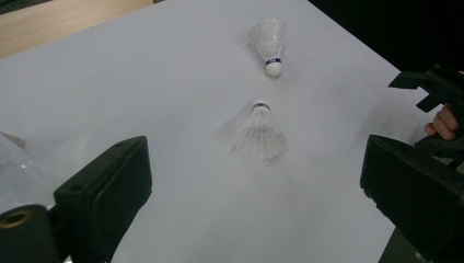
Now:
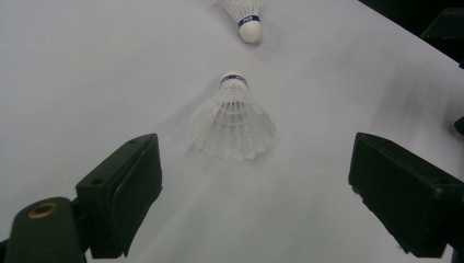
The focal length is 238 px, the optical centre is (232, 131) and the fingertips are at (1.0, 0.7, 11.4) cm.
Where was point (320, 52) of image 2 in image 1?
[323, 84]
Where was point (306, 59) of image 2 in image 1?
[313, 89]
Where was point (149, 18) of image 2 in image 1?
[202, 55]
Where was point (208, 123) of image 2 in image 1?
[243, 133]
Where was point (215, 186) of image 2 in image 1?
[245, 174]
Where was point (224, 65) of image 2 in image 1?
[254, 92]
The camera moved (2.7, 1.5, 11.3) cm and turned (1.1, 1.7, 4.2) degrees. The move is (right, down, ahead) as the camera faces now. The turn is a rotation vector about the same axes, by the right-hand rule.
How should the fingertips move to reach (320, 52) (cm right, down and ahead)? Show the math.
Same point in image 1: (323, 84)
Lens distortion: small
Without the rotation = (323, 84) rotated by (-1.1, -1.7, -4.2) degrees = (311, 83)
Parallax in y = 83 - 52 = 31 px
Pixels from centre = 83 - 131 = -48 px
Depth = (focal length * move down - pixels from centre * move ahead) / parallax = (238 * 1.5 - (-48) * 11.3) / 31 = (357 - (-542.4)) / 31 = 899.4 / 31 = 29.0 cm
Right of the camera = (x - centre x) * depth / focal length = (320 - 232) * 29.0 / 238 = 10.7 cm
Down from the camera = (y - centre y) * depth / focal length = (52 - 131) * 29.0 / 238 = -9.6 cm
From the fingertips = (right, down, depth) - fingertips = (10.7, -9.6, 29.0) - (1.0, 0.7, 11.4) = (9.7, -10.3, 17.6) cm
Between the fingers? no
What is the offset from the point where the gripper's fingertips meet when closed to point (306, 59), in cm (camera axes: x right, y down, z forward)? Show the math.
Same point in image 1: (313, 89)
Lens distortion: small
Without the rotation = (313, 89) rotated by (-1.1, -1.7, -4.2) degrees = (302, 89)
Parallax in y = 89 - 59 = 30 px
Pixels from centre = 89 - 131 = -42 px
Depth = (focal length * move down - pixels from centre * move ahead) / parallax = (238 * 1.5 - (-42) * 11.3) / 30 = (357 - (-474.6)) / 30 = 831.6 / 30 = 27.7 cm
Right of the camera = (x - centre x) * depth / focal length = (306 - 232) * 27.7 / 238 = 8.6 cm
Down from the camera = (y - centre y) * depth / focal length = (59 - 131) * 27.7 / 238 = -8.4 cm
From the fingertips = (right, down, depth) - fingertips = (8.6, -8.4, 27.7) - (1.0, 0.7, 11.4) = (7.6, -9.1, 16.3) cm
Between the fingers? no
